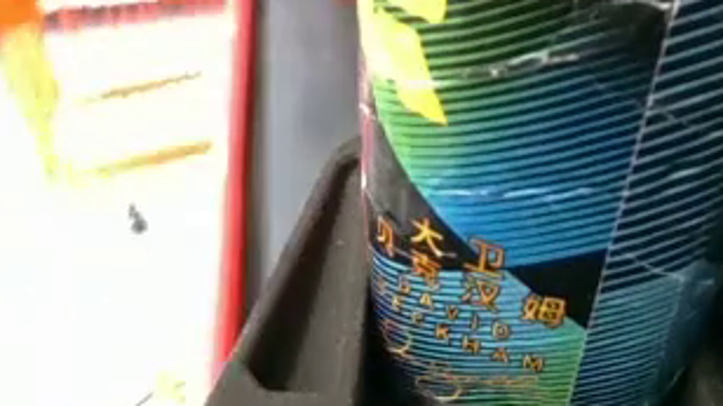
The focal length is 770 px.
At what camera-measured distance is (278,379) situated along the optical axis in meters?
0.084

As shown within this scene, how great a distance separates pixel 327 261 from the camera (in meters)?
0.096

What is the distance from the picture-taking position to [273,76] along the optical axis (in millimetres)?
329

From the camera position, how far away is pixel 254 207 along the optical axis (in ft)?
0.884

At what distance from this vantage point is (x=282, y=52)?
343mm
